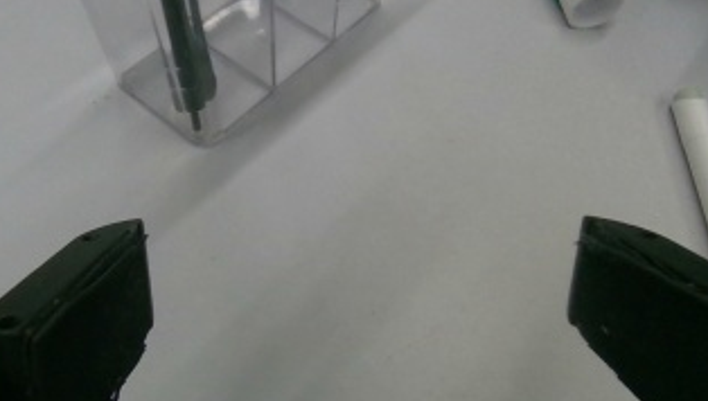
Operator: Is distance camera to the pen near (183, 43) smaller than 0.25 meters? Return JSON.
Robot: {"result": true}
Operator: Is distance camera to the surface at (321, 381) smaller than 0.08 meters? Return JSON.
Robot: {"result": false}
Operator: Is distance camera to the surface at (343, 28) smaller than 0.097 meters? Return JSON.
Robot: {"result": false}
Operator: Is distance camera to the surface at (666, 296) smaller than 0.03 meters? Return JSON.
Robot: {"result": false}
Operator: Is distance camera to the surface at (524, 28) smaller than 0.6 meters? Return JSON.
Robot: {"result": true}
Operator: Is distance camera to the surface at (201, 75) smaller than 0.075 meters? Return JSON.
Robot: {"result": false}
